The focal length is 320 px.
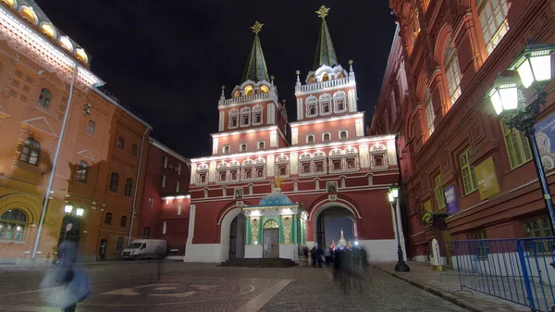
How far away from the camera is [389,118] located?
30.3m

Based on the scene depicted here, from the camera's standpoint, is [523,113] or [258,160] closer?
[523,113]

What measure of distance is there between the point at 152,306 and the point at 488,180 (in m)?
10.7

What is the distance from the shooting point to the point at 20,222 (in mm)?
20328

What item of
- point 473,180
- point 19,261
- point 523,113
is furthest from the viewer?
point 19,261

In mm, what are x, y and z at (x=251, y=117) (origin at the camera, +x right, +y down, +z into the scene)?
(-2830, -4170, 34219)

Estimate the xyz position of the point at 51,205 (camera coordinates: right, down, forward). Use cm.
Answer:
(-1569, 346, 2211)

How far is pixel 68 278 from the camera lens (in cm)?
449

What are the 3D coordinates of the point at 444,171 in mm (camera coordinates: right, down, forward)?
(7963, 750, 15203)

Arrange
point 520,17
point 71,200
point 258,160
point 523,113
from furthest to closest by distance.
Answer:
point 258,160 → point 71,200 → point 520,17 → point 523,113

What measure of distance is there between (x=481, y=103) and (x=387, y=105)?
20.2 meters

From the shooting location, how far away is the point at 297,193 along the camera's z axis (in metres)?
28.7

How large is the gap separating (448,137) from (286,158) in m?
17.1

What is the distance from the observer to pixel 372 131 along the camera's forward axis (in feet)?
136

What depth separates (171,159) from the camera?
3784cm

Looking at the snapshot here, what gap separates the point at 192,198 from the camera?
3164cm

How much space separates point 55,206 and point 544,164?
26.7 m

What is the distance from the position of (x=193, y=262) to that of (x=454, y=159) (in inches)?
886

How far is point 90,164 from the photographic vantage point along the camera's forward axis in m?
26.4

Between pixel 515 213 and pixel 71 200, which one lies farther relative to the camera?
pixel 71 200

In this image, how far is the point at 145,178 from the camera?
32.8 meters

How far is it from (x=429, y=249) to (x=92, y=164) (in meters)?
26.3

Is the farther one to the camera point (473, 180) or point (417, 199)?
point (417, 199)
